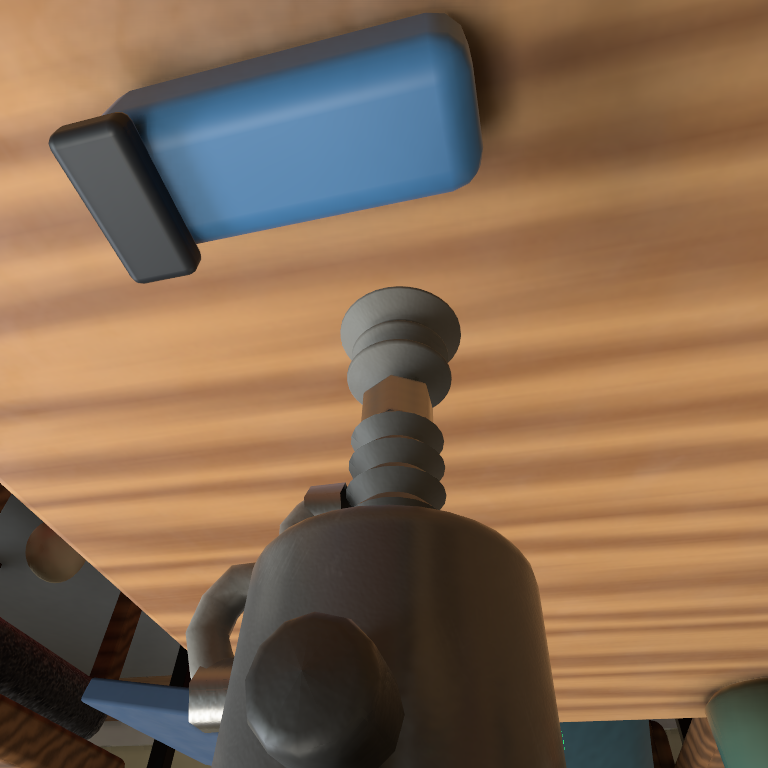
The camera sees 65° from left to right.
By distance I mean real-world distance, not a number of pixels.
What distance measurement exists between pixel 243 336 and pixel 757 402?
0.277 meters

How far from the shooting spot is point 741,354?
30.2 cm

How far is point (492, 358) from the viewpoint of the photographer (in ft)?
1.015

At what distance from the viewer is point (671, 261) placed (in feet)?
0.871

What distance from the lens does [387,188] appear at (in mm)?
199

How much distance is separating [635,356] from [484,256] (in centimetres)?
10.1

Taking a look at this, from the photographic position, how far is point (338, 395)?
0.332 meters

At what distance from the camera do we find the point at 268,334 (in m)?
0.303

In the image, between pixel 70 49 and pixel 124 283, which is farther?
pixel 124 283

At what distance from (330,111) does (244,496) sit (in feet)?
0.931

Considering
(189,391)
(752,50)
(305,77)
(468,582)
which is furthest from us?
(189,391)

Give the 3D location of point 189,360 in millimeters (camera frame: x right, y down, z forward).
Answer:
(-103, -12, 318)

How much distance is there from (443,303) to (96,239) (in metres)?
0.211

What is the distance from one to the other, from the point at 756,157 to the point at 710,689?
58.8cm

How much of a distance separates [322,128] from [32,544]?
1674mm

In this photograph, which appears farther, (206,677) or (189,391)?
(189,391)

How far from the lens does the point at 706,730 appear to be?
2.821 ft

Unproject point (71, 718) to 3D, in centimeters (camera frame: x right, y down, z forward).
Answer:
(-75.6, 80.9, 144.8)

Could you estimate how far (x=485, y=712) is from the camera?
0.057m

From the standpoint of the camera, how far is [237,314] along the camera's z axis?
0.295 metres

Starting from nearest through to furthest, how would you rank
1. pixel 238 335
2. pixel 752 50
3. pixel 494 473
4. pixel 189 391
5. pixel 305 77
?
pixel 305 77 < pixel 752 50 < pixel 238 335 < pixel 189 391 < pixel 494 473

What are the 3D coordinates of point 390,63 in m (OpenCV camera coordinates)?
(0.002, -0.094, 0.175)

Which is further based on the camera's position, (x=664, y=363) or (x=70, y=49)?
(x=664, y=363)
